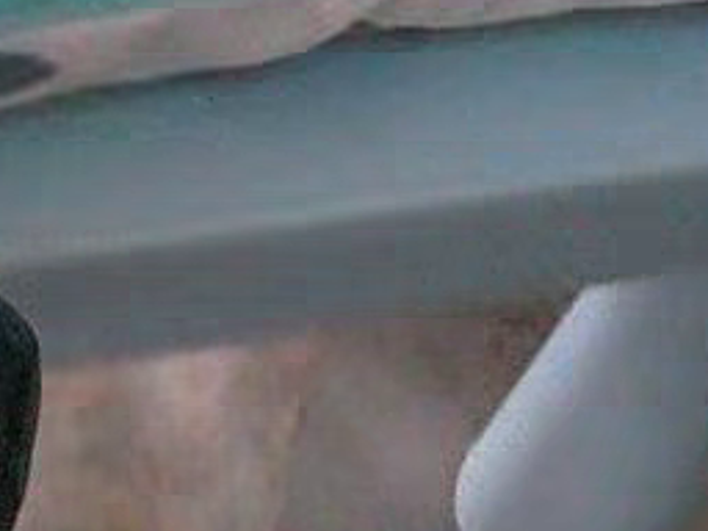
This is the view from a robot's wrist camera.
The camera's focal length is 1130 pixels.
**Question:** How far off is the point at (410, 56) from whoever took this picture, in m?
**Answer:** The camera is 0.184 m from the point at (410, 56).

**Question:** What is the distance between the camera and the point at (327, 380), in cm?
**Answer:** Approximately 52.5 cm.

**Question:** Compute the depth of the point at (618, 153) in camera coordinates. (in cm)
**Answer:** It's roughly 19.6 cm from the lens.

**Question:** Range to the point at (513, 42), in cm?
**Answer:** Its depth is about 18.9 cm.

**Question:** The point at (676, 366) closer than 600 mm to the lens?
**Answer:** yes

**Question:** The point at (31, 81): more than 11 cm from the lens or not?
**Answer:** yes

